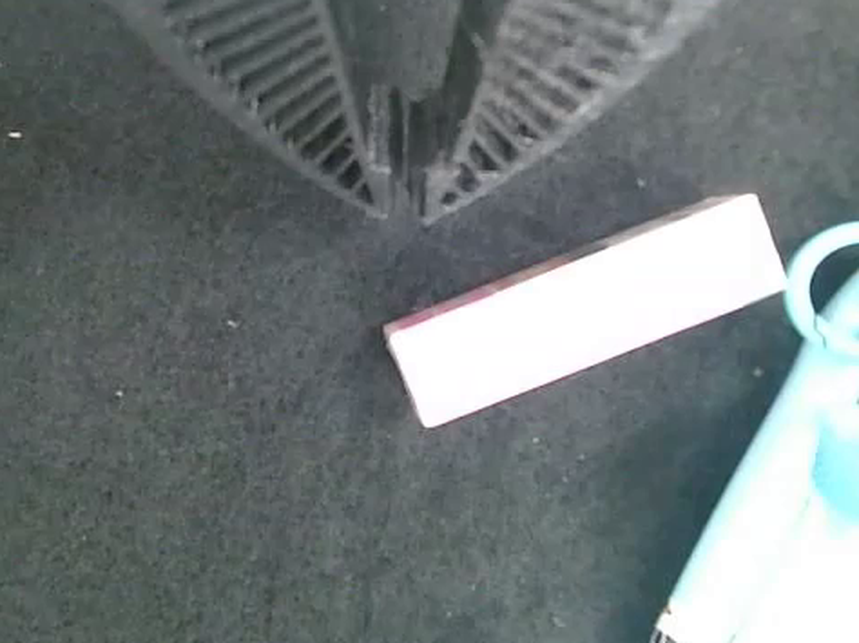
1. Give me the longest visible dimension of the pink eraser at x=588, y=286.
2.7 inches
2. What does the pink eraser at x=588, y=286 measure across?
0.8 inches
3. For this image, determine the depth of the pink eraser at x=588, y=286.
5.7 inches
